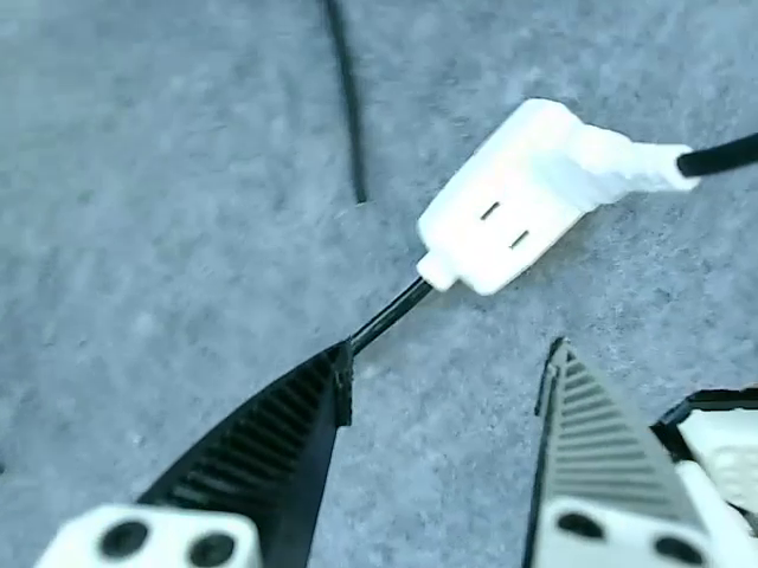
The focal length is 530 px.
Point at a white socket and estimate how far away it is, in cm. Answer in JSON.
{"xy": [503, 213], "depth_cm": 14.1}
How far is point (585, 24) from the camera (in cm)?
13.8
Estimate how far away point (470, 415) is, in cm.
19.5
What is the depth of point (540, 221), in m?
0.142
